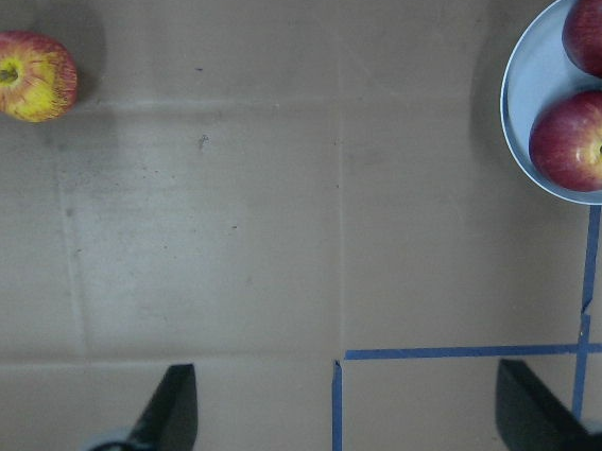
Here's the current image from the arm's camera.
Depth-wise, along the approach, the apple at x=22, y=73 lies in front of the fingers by 21.7 cm.
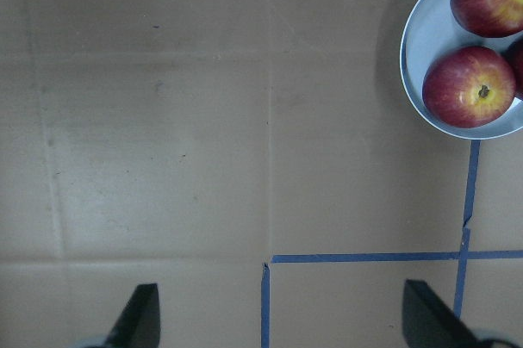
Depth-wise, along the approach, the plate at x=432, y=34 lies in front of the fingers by 27.1 cm.
